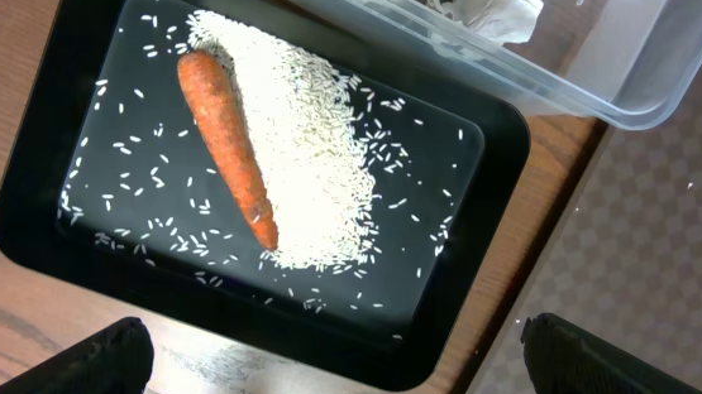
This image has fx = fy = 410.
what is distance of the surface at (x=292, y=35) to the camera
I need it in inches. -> 10.0 inches.
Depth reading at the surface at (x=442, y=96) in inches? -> 10.5 inches.
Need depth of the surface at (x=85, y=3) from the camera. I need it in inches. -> 8.7 inches.
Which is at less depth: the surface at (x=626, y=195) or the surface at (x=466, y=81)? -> The surface at (x=466, y=81).
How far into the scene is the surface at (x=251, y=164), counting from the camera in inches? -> 9.9 inches.
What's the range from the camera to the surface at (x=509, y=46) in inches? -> 10.9 inches.
